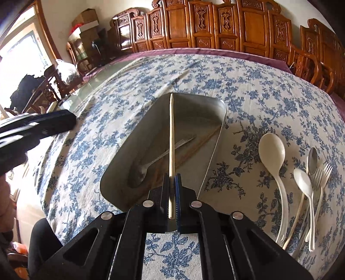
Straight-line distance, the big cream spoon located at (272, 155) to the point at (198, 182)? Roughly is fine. Approximately 13 cm.
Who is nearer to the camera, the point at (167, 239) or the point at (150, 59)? Should be the point at (167, 239).
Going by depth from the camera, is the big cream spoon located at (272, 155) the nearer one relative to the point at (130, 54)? Yes
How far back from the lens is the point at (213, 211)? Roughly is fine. I'd say 7 cm.
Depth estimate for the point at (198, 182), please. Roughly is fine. Depth: 18 cm.
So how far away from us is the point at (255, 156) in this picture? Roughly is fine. Approximately 19 cm.
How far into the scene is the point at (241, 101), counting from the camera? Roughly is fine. 27 cm.
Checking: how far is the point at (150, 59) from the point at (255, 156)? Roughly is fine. It comes to 64 cm.
